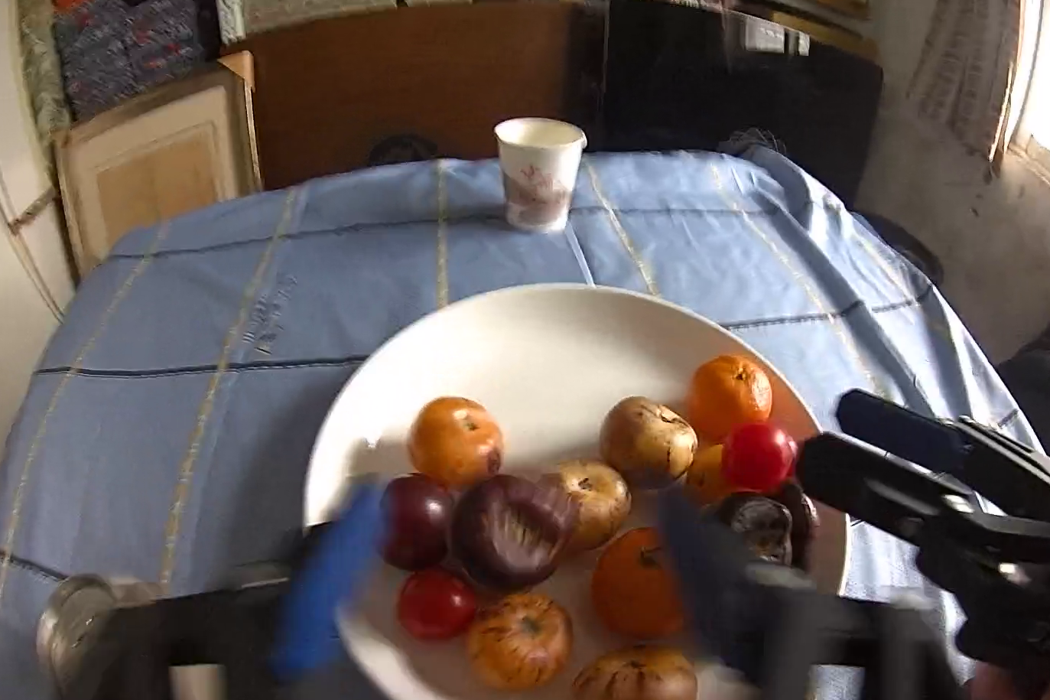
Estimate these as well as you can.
1. If a gripper is opened to exactly fit the red tomato @ (436, 607) and then used on the paper cup, would the opening be too narrow or too wide?
too narrow
2. If y coordinates were measured upward from the bottom edge of the photo, which of the tan round fruit @ (648, 441) or the paper cup would have the smaller y?
the tan round fruit
3. Photographed from the same distance, which would take up fewer pixels in the image, the paper cup or the red tomato @ (436, 607)?
the red tomato
4. In top-left-origin pixel coordinates, would checking whether the y of the tan round fruit @ (648, 441) exceeds the y of the paper cup return true?
yes
5. Always grabbing the leftmost remaining item in view, which of the tan round fruit @ (648, 441) or the red tomato @ (436, 607) gets picked second?
the tan round fruit
